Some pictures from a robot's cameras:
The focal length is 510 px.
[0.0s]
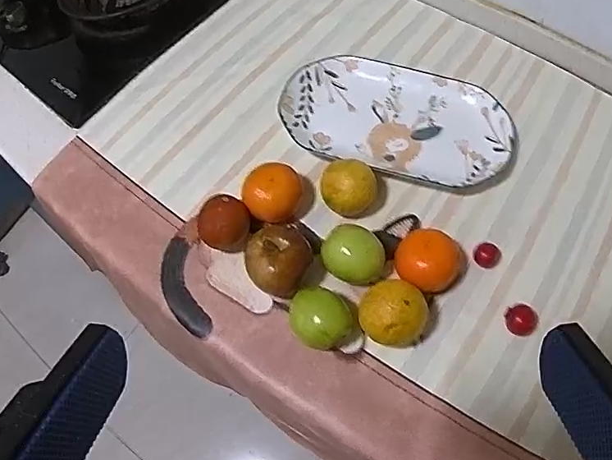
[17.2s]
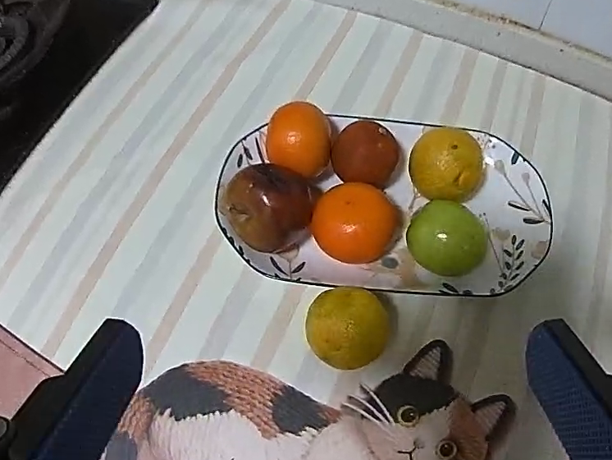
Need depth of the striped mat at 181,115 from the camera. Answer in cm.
about 48.0 cm

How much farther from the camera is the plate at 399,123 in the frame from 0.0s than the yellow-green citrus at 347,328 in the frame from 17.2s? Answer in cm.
27.7 cm

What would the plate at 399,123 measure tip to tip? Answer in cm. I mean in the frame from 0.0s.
about 28.8 cm

